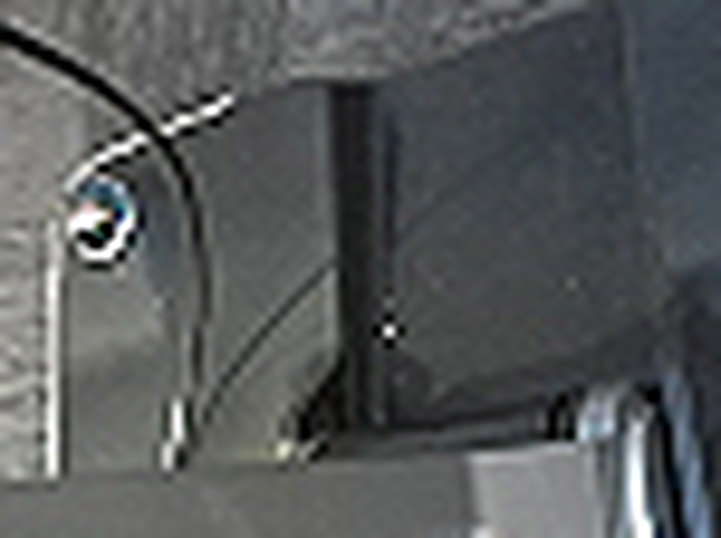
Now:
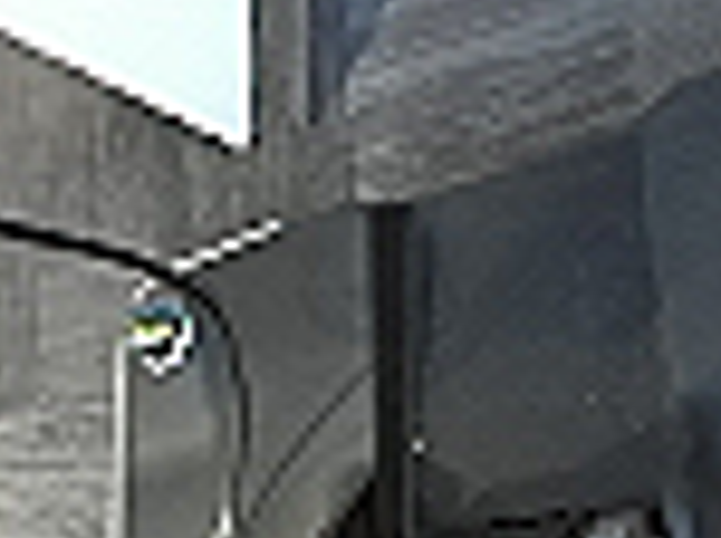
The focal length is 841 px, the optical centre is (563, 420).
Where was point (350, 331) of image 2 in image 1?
[312, 216]
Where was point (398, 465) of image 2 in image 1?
[367, 350]
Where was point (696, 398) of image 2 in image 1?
[686, 273]
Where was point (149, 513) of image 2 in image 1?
[87, 409]
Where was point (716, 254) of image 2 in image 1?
[706, 120]
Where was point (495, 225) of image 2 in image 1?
[465, 105]
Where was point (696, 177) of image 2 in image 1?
[685, 41]
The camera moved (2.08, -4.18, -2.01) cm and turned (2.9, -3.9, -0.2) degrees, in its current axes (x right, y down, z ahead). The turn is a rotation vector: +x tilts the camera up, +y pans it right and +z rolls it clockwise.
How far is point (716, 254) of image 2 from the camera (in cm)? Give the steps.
Match in image 1: (706, 120)
Lens distortion: small
Corrected for the turn = (706, 120) rotated by (-2.9, 3.9, 0.2) degrees = (764, 164)
Parallax in y = 164 - 254 = -90 px
Pixels from centre = 164 - 420 = -256 px
Depth = (focal length * move down - pixels from centre * move ahead) / parallax = (841 * (-4.18) - (-256) * (-2.01)) / (-90) = (-3515.38 - 514.56) / (-90) = -4029.94 / (-90) = 44.8 cm
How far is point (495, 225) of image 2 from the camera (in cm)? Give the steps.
Match in image 1: (465, 105)
Lens distortion: small
Corrected for the turn = (465, 105) rotated by (-2.9, 3.9, 0.2) degrees = (525, 154)
Parallax in y = 154 - 225 = -71 px
Pixels from centre = 154 - 420 = -266 px
Depth = (focal length * move down - pixels from centre * move ahead) / parallax = (841 * (-4.18) - (-266) * (-2.01)) / (-71) = (-3515.38 - 534.66) / (-71) = -4050.04 / (-71) = 57.0 cm
